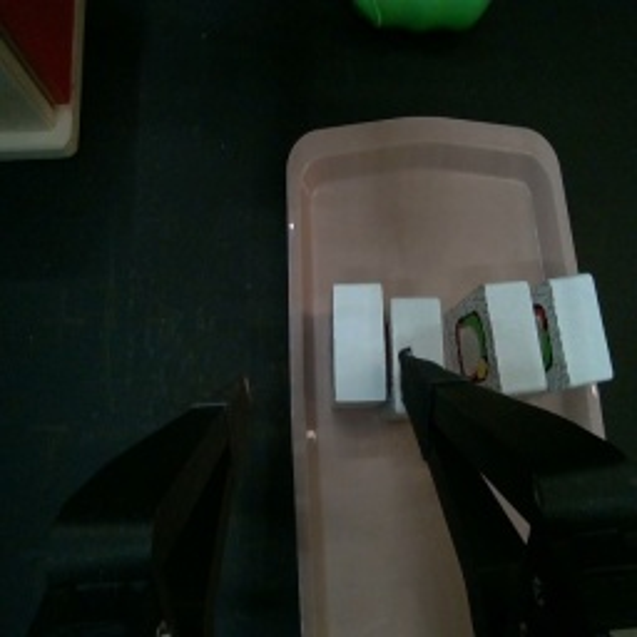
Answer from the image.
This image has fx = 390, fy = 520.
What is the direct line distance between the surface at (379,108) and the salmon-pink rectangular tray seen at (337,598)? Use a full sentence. The distance from the surface at (379,108) to the salmon-pink rectangular tray seen at (337,598) is 7.5 in.
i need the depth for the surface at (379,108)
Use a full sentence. Along the camera's viewing axis, the surface at (379,108) is 8.5 in out.
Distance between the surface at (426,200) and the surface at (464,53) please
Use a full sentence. The Euclidean distance from the surface at (426,200) to the surface at (464,53) measures 3.0 in.
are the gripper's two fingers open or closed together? the gripper's fingers are open, with a wide gap between them.
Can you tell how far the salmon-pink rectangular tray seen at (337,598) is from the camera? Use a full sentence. The distance from the camera to the salmon-pink rectangular tray seen at (337,598) comes out to 7.0 in.
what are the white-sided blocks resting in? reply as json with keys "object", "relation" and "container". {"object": "white-sided blocks", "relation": "in", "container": "pink tray"}
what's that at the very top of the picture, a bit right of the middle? a bright green rounded object, partly cut off
